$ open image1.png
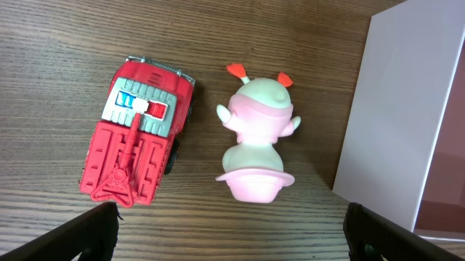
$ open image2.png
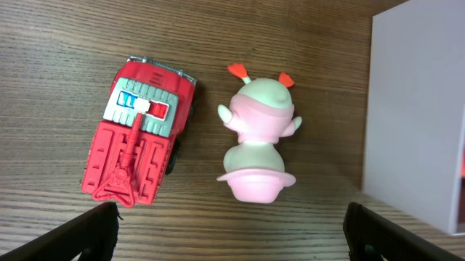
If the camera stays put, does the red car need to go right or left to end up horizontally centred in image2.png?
Right.

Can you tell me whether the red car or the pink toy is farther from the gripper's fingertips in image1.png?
The pink toy.

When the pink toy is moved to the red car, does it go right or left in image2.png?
Left.

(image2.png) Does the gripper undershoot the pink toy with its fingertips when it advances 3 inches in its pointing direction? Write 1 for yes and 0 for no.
1

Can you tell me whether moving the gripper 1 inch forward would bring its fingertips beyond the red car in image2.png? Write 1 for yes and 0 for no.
0

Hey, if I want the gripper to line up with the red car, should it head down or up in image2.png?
Up.

